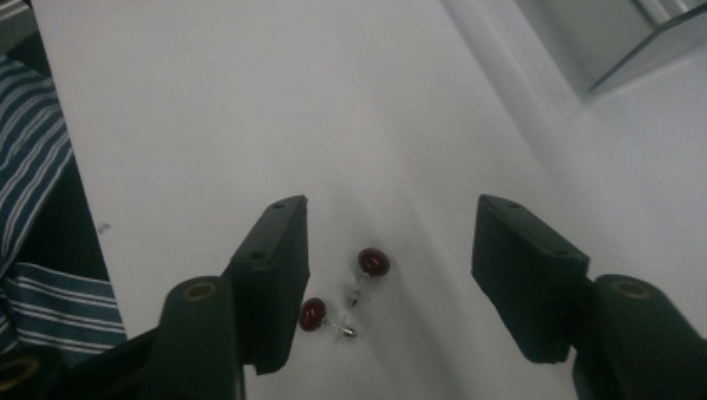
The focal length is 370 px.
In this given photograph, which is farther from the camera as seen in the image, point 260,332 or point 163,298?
point 163,298

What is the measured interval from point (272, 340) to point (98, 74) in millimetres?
150

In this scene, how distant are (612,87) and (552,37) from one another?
30mm

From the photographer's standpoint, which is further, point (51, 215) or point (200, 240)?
point (51, 215)

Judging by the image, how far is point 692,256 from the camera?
0.12 m

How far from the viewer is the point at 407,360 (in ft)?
0.41

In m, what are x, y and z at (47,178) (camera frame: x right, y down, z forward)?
(-0.159, -0.011, 0.188)

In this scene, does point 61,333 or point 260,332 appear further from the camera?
point 61,333

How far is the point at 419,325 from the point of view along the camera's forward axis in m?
0.13

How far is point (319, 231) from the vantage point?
0.443 feet

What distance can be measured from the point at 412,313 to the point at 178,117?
0.392 feet

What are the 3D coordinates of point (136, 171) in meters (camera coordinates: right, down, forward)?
(-0.086, -0.011, 0.144)

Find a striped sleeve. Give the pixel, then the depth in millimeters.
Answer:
[22, 179], 186 millimeters

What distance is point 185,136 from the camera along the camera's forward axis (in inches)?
5.74

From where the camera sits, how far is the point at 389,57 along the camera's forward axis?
14.6 centimetres

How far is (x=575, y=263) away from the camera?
0.07m

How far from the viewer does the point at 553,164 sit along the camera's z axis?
0.13 meters

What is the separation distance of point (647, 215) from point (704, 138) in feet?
0.12
